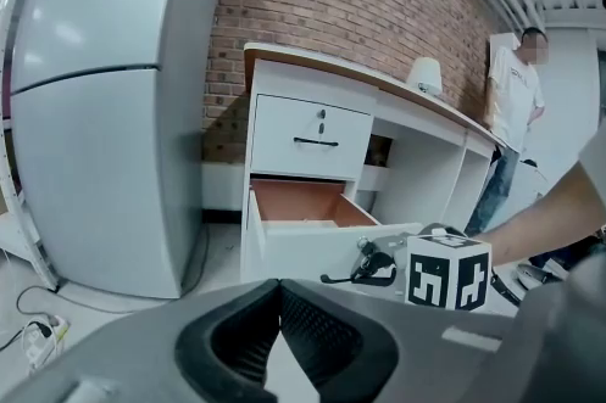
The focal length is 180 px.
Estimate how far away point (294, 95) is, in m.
0.402
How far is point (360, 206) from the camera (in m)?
1.109
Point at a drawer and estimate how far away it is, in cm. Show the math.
Position in the image: (300, 138)
Edge pixels: (306, 175), (315, 102)
Apparent size = sqrt((315 - 306)^2 + (175 - 102)^2) = 74 px
Actual size ≈ 18.3 cm
Depth = focal length * actual size / apparent size = 180 * 18.3 / 74 = 44.5 cm
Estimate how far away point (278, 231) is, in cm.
24.7
